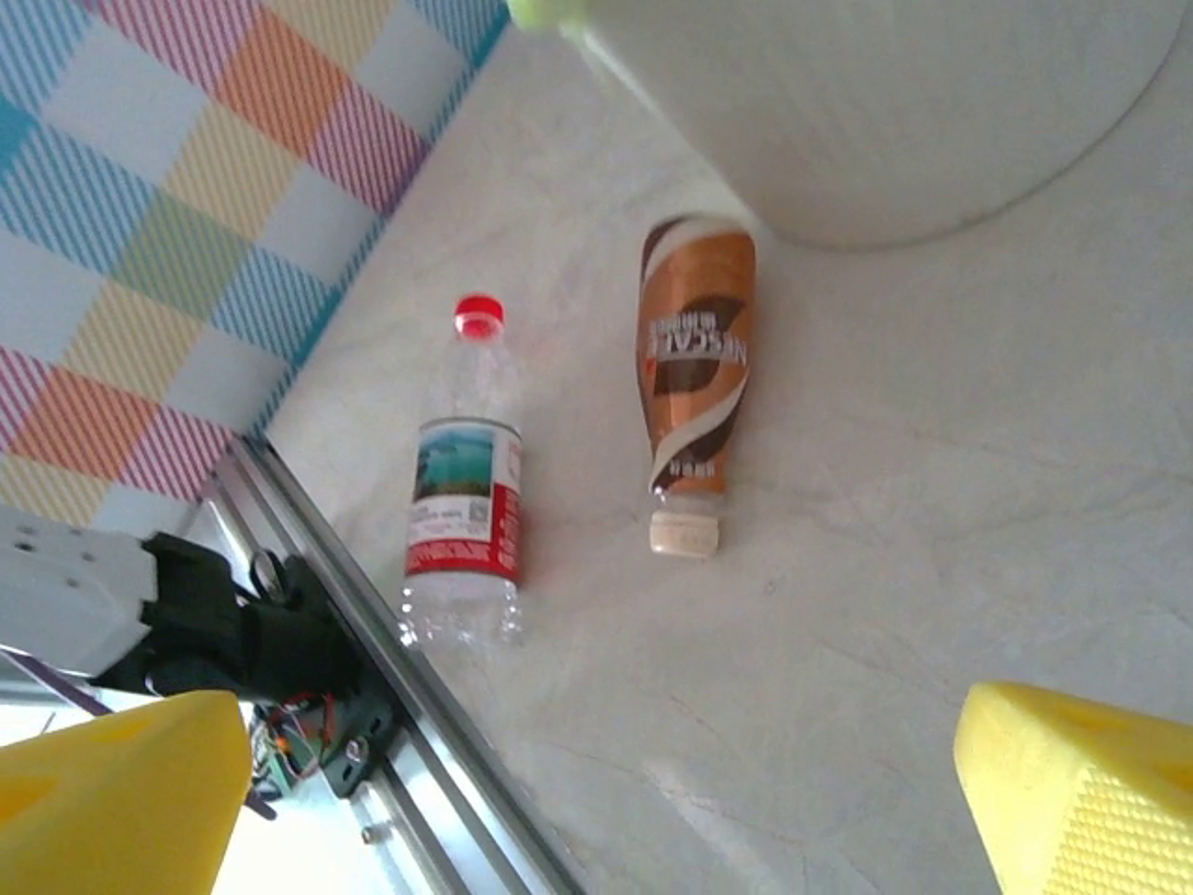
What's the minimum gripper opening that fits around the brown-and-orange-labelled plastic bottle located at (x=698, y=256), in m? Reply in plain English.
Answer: The brown-and-orange-labelled plastic bottle located at (x=698, y=256) is roughly 0.050 meters across.
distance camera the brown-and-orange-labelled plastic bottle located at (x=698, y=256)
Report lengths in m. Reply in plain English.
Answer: The camera is separated from the brown-and-orange-labelled plastic bottle located at (x=698, y=256) by 0.350 meters.
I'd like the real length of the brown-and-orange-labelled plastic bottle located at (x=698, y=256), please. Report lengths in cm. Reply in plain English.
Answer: The longest measurement of the brown-and-orange-labelled plastic bottle located at (x=698, y=256) is around 16.3 centimeters.
